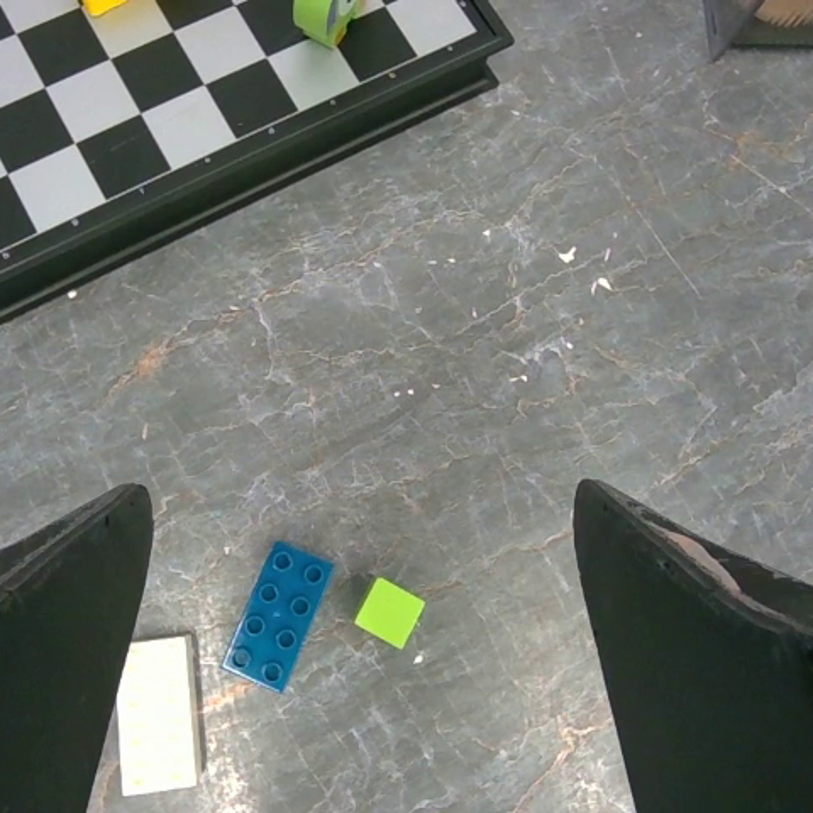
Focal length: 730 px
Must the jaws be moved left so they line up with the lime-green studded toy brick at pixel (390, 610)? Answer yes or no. No.
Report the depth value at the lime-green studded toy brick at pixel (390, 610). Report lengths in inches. 13.1
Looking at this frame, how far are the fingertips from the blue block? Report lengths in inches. 8.3
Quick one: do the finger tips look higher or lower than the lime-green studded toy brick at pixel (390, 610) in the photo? Higher.
